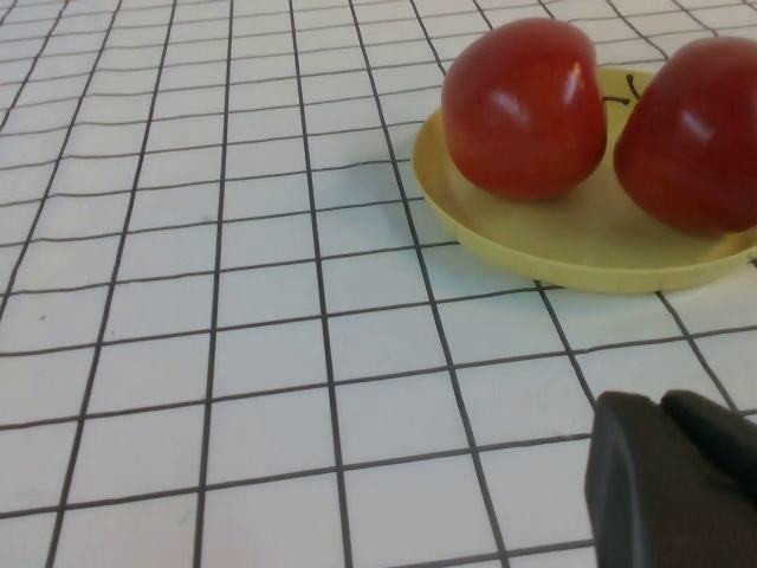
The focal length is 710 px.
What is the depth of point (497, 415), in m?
0.264
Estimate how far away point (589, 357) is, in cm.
28.2
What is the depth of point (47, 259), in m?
0.352
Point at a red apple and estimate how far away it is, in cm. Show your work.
Pixel: (687, 144)
Opposite edges: (685, 46), (685, 230)
Apparent size = 230 - 46 = 184 px
Actual size ≈ 7.7 cm
Depth = focal length * actual size / apparent size = 710 * 7.7 / 184 = 29.7 cm
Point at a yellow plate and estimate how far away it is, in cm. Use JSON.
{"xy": [589, 239], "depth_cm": 33.4}
